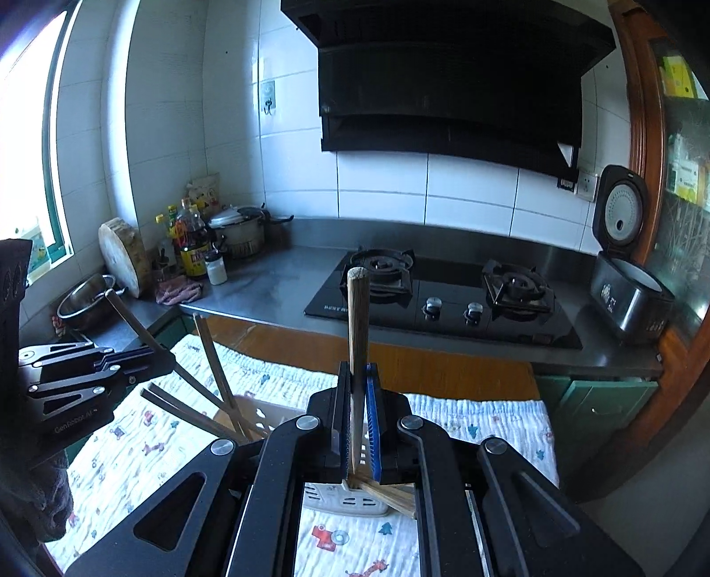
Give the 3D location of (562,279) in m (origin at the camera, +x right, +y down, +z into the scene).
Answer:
(0.823, -0.089, 0.851)

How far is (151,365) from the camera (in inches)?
5.60

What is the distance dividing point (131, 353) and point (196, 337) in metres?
0.497

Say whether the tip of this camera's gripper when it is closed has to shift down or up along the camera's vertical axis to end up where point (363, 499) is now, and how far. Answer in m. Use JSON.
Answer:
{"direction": "down", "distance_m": 0.171}

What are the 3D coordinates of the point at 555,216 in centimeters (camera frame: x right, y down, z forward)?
(74.8, -32.0, 77.6)

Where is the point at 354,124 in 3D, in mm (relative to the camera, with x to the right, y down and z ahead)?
(3, -600, 783)

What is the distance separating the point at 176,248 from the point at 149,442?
766 mm

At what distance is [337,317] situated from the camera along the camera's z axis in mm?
672

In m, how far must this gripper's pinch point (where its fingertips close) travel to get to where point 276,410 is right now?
0.179

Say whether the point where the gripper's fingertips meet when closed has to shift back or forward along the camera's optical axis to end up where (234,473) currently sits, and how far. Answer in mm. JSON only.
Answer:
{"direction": "back", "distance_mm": 70}

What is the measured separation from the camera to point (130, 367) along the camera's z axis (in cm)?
12.8

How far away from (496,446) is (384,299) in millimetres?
684

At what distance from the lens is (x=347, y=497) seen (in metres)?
0.231

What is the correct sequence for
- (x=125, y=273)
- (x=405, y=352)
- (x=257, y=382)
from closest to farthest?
(x=257, y=382), (x=405, y=352), (x=125, y=273)

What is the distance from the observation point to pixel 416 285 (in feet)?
2.636

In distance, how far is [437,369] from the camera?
1.631 feet

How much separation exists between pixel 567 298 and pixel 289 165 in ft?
3.746

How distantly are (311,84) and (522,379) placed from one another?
1.125m

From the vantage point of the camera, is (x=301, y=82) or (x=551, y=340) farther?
(x=301, y=82)

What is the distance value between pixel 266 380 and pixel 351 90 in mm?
861

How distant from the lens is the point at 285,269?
3.006 feet

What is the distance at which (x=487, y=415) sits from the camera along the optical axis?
39.0cm

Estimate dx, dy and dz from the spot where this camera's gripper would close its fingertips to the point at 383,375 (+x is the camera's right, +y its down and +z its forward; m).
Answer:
(0.053, 0.098, 0.362)

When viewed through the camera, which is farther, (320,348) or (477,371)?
(320,348)

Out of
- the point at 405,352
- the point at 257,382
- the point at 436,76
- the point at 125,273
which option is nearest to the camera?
the point at 257,382

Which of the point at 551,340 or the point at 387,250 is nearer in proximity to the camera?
the point at 551,340

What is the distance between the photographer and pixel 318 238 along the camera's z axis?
1.070 m
